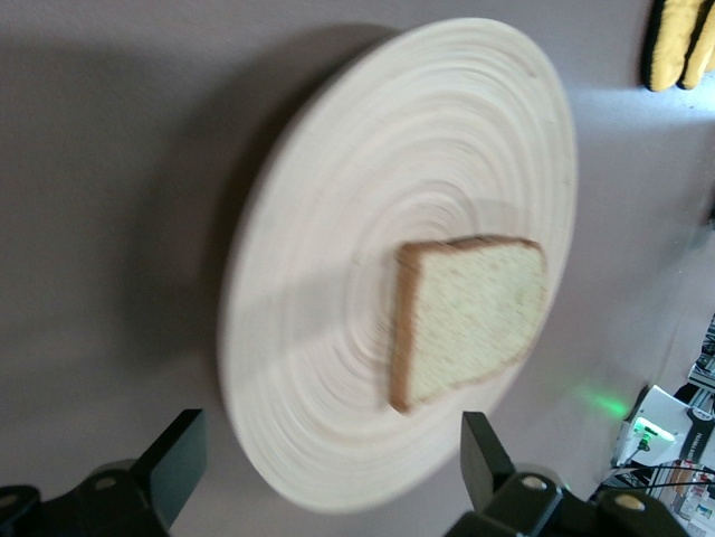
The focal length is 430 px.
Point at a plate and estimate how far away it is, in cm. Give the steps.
Pixel: (440, 137)
Edge pixels: (283, 494), (508, 25)
Apparent span = sqrt((508 - 283)^2 + (494 - 25)^2) = 520 px
Actual span ≈ 31.5 cm
Depth = focal length * actual span / apparent span = 430 * 31.5 / 520 = 26.0 cm
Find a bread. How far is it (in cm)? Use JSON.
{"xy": [470, 312], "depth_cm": 31.5}
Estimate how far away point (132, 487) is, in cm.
10.3
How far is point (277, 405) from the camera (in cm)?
24.2
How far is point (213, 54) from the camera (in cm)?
17.5
